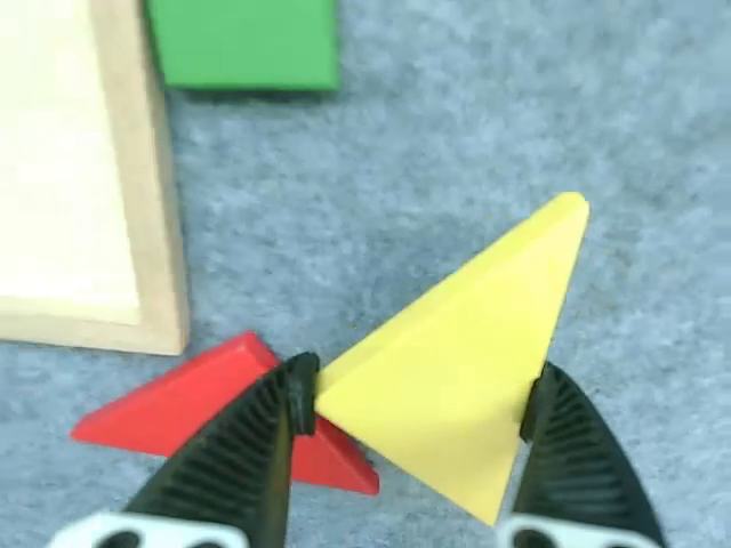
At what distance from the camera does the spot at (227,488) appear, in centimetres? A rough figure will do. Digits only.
8
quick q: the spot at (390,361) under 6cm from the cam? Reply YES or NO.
NO
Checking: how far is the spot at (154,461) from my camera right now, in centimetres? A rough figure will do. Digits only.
17
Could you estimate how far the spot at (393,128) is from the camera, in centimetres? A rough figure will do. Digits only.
11
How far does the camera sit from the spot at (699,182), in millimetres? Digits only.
118
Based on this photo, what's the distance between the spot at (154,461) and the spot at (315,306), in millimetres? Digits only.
81
